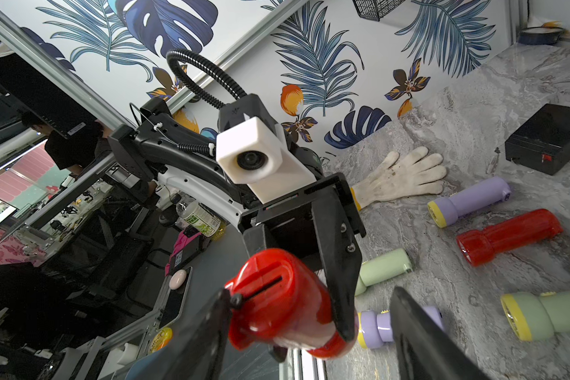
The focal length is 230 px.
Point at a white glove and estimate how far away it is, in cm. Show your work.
Location: (413, 177)
Edge pixels: (355, 184), (443, 166)
Apparent size = √((443 - 355)² + (184 - 166)²) = 90 px
Actual size ≈ 20.1 cm
Depth = focal length · actual size / apparent size = 230 · 20.1 / 90 = 51.4 cm
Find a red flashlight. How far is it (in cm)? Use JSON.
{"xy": [534, 226], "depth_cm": 31.8}
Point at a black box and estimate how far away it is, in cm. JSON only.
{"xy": [559, 129], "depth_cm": 36.6}
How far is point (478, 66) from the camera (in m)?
0.639
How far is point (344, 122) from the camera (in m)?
0.756
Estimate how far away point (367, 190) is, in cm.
56.2
